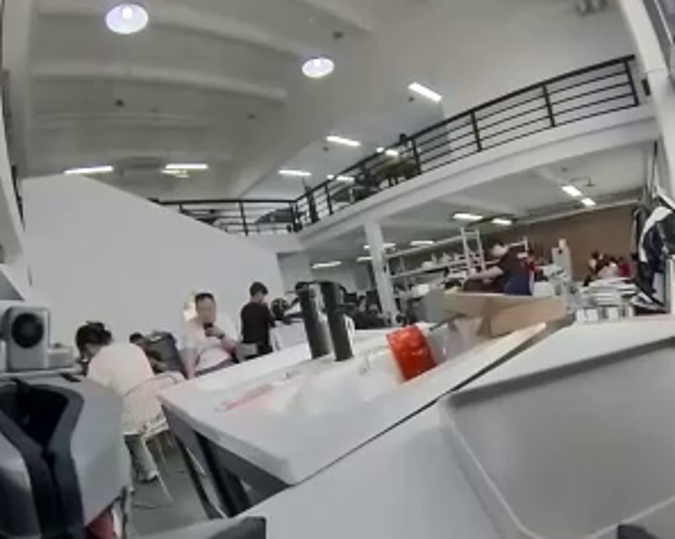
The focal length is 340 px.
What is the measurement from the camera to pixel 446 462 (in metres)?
0.278

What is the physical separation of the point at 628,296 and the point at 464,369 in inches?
144.76

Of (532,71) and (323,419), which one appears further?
(532,71)

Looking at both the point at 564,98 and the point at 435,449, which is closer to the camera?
the point at 435,449

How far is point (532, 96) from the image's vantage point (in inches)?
181.53

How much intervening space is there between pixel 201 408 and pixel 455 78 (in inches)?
245.02

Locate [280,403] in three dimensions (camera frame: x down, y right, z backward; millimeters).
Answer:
(244, -114, -614)

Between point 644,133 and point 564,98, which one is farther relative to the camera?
point 564,98

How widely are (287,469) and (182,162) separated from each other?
8.154 meters

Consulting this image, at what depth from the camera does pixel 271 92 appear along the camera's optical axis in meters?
6.413

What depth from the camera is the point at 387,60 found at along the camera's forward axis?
5.590 metres

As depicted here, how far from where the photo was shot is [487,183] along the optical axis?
5212 mm

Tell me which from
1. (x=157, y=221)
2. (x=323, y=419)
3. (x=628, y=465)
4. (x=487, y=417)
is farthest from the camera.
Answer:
(x=157, y=221)

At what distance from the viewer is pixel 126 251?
4818mm

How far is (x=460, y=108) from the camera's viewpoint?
5.414 m

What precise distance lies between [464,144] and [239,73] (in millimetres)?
4064

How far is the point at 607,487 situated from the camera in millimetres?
147

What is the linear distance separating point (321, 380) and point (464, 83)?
601.7cm

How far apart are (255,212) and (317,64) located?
10.506 ft

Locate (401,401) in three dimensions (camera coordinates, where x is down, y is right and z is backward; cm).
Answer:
(17.7, 8.2, -43.2)

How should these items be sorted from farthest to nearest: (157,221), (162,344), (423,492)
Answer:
(157,221)
(162,344)
(423,492)

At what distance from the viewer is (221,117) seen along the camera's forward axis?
6892mm

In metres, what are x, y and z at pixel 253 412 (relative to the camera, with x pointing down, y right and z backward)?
(0.229, -0.147, -0.541)
